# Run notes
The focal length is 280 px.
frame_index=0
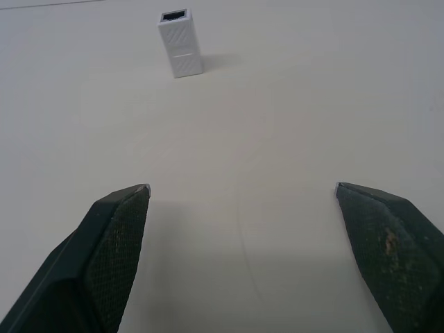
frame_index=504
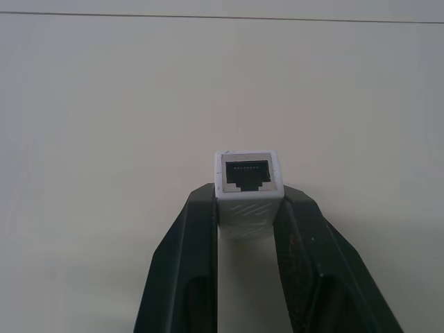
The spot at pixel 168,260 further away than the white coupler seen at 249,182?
no
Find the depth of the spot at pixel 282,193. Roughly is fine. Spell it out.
eight centimetres
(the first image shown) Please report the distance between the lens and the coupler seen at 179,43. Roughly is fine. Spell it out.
fifteen centimetres
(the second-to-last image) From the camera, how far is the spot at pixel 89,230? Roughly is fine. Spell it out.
six centimetres
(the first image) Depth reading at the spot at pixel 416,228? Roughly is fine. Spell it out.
six centimetres
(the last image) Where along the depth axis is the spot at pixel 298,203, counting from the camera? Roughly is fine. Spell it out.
eight centimetres
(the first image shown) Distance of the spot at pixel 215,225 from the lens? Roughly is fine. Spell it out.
ten centimetres
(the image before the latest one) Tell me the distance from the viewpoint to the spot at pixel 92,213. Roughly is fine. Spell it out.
seven centimetres
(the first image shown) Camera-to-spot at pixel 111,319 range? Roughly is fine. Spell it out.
seven centimetres
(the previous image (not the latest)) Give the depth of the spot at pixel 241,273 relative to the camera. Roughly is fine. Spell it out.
nine centimetres
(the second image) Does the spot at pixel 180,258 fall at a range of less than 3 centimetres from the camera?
no
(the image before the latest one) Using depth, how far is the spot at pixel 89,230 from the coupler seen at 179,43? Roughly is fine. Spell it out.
twelve centimetres
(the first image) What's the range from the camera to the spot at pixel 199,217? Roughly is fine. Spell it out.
ten centimetres
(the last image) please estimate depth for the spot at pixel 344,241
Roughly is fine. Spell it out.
seven centimetres
